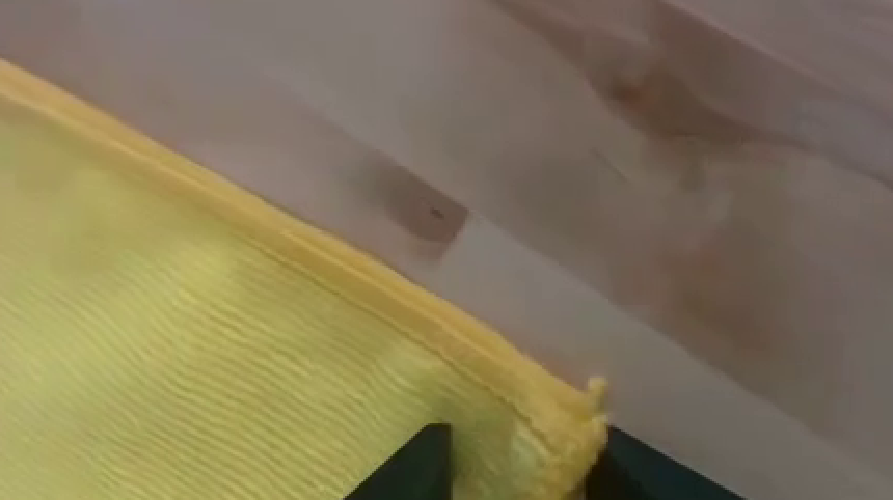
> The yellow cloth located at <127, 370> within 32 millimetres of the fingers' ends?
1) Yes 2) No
2)
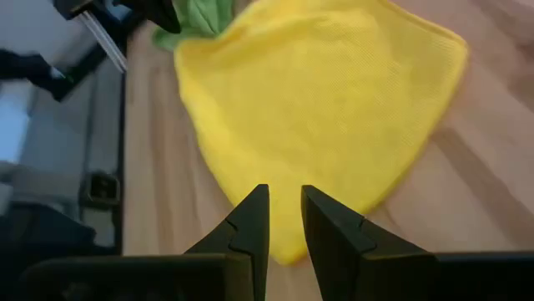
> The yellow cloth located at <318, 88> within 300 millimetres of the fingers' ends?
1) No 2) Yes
2)
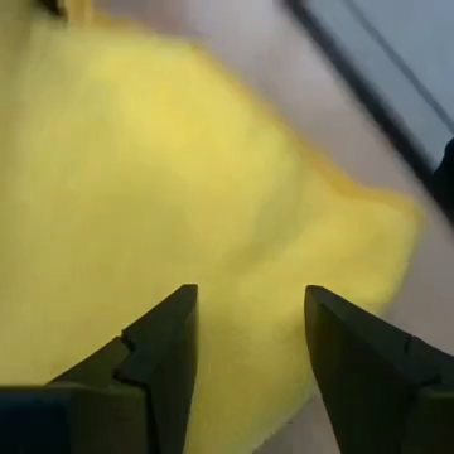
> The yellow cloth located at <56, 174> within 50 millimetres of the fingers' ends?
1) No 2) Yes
1)
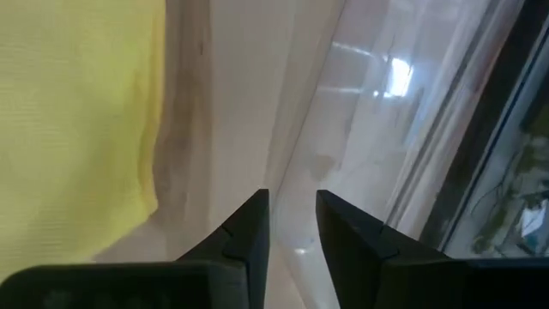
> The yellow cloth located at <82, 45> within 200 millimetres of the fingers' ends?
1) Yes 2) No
1)
